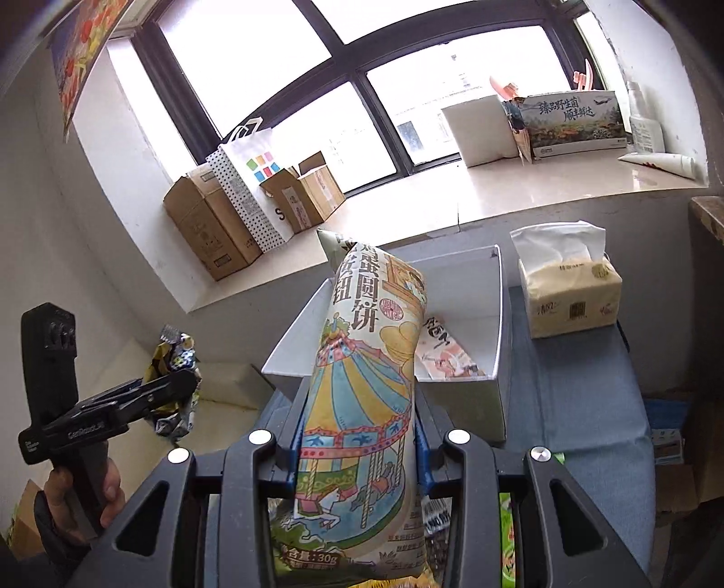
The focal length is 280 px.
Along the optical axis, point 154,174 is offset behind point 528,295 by 0.46 m.
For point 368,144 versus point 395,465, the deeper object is point 368,144.
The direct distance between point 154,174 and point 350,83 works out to 0.79 m.
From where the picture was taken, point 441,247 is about 0.43 m away.
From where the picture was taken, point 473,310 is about 0.39 m away.
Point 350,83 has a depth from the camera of 0.71 m.
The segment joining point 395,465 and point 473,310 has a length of 0.35 m.
